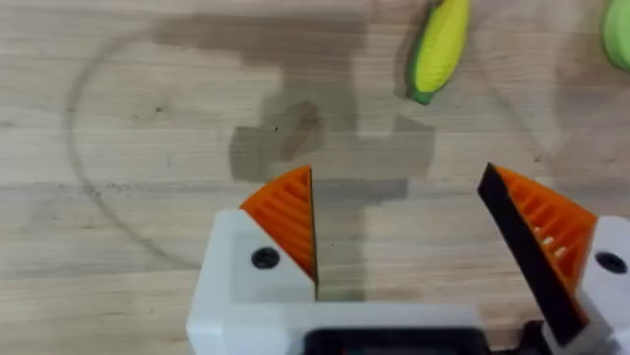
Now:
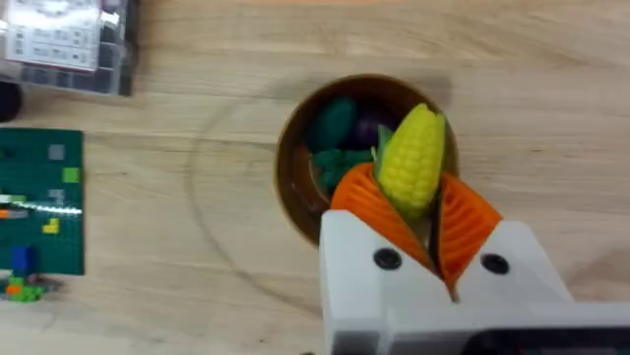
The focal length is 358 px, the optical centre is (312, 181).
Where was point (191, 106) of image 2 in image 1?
out of view
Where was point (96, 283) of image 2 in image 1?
out of view
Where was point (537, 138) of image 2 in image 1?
out of view
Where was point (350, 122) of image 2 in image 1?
out of view
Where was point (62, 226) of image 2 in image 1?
out of view
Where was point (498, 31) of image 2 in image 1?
out of view
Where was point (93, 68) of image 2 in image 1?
out of view
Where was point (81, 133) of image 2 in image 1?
out of view
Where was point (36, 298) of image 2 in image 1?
out of view
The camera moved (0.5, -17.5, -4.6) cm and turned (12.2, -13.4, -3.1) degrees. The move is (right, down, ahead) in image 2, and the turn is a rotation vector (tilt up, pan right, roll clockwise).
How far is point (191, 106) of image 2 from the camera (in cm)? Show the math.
In image 1: out of view, so can't triangulate
Estimated depth ≈ 39.0 cm
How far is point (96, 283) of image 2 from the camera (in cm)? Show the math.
In image 1: out of view, so can't triangulate
Estimated depth ≈ 40.0 cm
